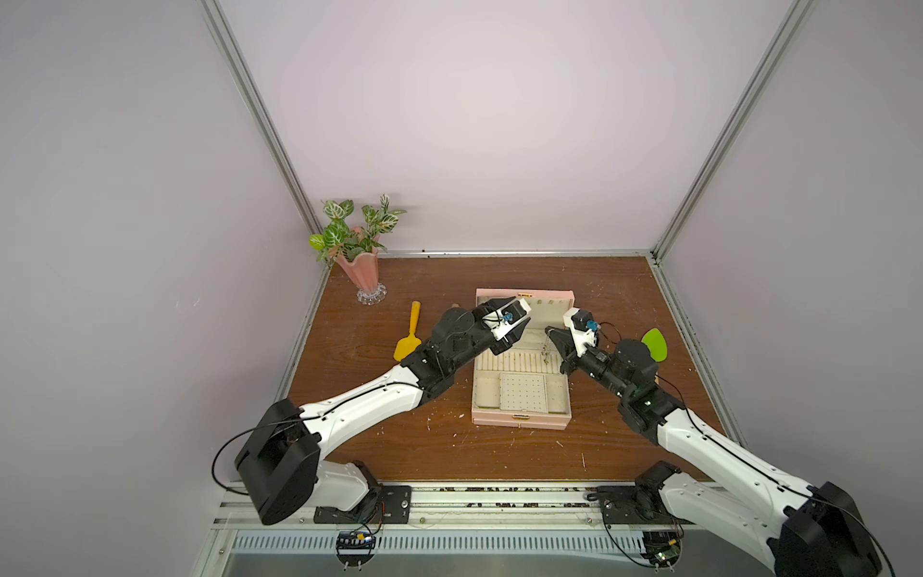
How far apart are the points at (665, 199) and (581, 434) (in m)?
0.761
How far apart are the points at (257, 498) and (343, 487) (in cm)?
18.0
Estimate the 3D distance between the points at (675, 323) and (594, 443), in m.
0.472
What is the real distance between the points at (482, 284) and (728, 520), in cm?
81.1
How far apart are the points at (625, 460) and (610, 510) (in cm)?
11.8
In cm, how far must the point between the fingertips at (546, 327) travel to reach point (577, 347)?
10.4
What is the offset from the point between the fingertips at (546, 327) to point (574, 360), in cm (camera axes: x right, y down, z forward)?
3.7, 5.4, -8.6
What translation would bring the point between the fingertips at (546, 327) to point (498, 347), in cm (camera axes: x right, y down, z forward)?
-11.1, 3.1, -7.5
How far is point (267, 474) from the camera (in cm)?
43.6
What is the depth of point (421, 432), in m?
0.857
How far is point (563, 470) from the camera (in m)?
0.801
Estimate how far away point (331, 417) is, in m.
0.463
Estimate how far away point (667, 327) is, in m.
1.047
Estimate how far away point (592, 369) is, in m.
0.668
